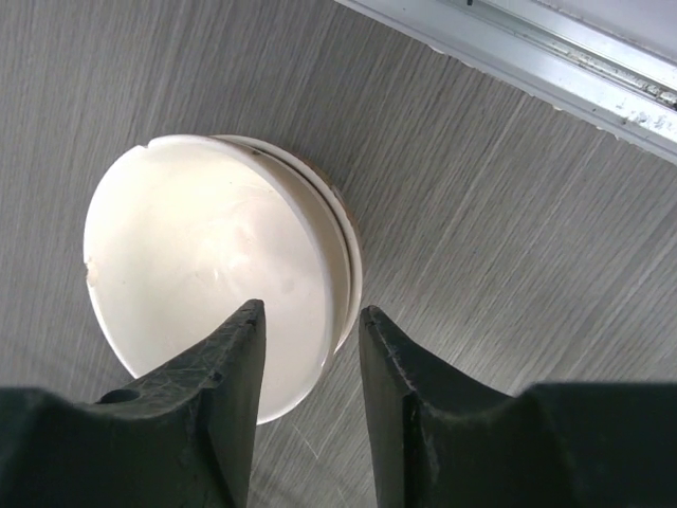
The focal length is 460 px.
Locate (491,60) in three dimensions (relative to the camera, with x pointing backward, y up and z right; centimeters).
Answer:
(-24.5, 10.2, 8.0)

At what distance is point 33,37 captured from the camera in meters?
0.26

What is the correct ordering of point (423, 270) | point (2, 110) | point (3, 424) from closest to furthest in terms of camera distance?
point (3, 424), point (423, 270), point (2, 110)

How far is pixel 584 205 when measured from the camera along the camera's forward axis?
216mm

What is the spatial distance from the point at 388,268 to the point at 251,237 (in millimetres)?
76

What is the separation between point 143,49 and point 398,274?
18.7 centimetres

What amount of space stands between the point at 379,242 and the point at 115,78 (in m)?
0.18

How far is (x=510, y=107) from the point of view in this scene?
0.21 m

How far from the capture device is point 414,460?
6.4 centimetres

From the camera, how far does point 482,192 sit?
22.6 centimetres

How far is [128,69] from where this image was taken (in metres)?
0.25

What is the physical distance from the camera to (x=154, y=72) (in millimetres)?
250

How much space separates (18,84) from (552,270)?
32.7 centimetres

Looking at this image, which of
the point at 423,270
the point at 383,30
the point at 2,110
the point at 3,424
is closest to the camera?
the point at 3,424

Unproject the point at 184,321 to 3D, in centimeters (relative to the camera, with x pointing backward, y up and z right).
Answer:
(-20.8, -3.1, -7.1)

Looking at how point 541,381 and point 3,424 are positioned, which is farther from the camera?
point 541,381

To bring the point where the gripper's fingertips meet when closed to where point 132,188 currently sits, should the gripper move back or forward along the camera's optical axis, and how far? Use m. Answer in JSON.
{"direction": "forward", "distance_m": 0.025}

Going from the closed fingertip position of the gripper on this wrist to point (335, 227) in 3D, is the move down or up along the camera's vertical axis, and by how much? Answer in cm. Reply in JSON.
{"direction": "up", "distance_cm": 3.0}

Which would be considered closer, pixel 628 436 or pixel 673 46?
pixel 628 436

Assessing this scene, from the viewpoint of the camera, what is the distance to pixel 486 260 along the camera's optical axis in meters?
0.23

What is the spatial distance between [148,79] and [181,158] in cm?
11.4

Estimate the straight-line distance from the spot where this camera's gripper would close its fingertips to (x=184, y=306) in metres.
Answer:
0.09

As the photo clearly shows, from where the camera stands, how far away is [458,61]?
21.3 cm

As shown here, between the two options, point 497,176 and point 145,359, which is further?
point 497,176

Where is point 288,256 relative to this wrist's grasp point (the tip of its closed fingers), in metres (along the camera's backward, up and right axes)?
(-0.068, 0.019, -0.015)

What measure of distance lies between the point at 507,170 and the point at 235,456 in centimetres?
18.2

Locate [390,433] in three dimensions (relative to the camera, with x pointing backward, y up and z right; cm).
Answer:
(-8.3, -3.2, 0.9)
